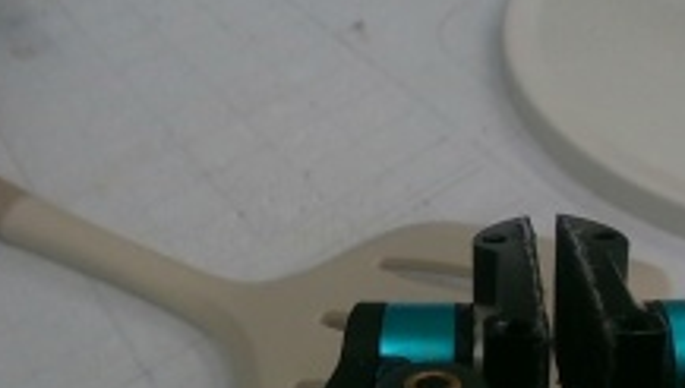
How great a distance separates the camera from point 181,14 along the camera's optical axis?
0.32 metres

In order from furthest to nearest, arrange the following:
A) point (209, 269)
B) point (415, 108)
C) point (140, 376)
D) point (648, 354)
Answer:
1. point (415, 108)
2. point (209, 269)
3. point (140, 376)
4. point (648, 354)

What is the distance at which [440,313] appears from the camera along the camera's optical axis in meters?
0.09

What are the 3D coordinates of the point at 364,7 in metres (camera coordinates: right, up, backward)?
(0.011, 0.080, -0.307)

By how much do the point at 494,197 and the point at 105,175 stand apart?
0.13 m

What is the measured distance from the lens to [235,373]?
18.8cm

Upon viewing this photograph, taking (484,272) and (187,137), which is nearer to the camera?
(484,272)

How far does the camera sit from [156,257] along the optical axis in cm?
22.2

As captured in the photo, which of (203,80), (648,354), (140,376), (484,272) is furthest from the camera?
(203,80)

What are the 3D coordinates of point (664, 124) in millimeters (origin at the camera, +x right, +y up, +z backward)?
(106, 24, -214)

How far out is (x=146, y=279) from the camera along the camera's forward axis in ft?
0.71

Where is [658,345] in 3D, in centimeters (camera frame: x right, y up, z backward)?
(3.5, -1.7, -7.1)

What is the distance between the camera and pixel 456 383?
0.07 meters

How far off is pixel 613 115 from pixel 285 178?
11.2 cm

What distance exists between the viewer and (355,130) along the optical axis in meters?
0.25

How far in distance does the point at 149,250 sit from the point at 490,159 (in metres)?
0.11

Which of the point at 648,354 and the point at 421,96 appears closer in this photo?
the point at 648,354

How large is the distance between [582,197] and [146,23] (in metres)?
0.20

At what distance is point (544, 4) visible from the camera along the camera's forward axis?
27.1cm

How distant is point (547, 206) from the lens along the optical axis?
212 mm

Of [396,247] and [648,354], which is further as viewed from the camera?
[396,247]

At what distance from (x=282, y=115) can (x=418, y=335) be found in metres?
0.19
